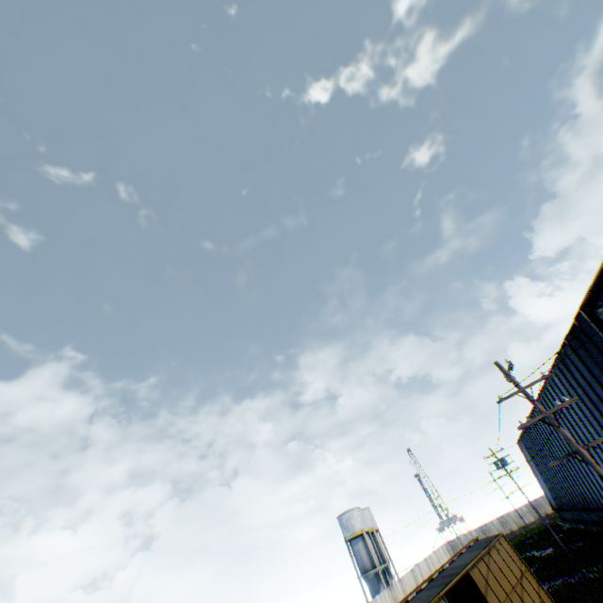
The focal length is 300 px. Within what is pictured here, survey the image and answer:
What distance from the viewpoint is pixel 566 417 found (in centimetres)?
2638

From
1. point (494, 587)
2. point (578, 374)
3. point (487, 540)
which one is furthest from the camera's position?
point (578, 374)

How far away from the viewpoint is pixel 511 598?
45.5 feet

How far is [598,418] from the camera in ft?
68.6

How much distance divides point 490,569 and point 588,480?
21657mm

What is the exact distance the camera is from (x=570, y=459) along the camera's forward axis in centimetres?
2977

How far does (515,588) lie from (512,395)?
10421mm

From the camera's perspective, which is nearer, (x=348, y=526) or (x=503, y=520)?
(x=348, y=526)

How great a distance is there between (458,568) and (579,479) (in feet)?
83.1

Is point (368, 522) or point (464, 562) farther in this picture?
point (368, 522)

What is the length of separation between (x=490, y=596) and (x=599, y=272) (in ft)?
61.0

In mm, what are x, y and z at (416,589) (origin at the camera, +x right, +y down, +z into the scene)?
(5069, 12642, 13242)

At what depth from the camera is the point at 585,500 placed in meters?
30.3

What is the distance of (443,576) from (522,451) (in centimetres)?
4953

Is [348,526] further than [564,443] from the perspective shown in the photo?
Yes

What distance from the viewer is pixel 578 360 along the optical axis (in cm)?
2012

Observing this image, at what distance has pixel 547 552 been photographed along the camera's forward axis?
3297 cm

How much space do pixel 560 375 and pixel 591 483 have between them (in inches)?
465

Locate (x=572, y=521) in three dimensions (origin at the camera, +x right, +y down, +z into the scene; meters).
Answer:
(35.10, 28.50, 39.06)

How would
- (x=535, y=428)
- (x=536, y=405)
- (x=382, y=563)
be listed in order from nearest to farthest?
1. (x=536, y=405)
2. (x=535, y=428)
3. (x=382, y=563)

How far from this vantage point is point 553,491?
4159 cm

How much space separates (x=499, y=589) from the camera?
14.0 metres

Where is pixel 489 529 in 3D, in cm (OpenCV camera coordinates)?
(3809, 4611, 6109)
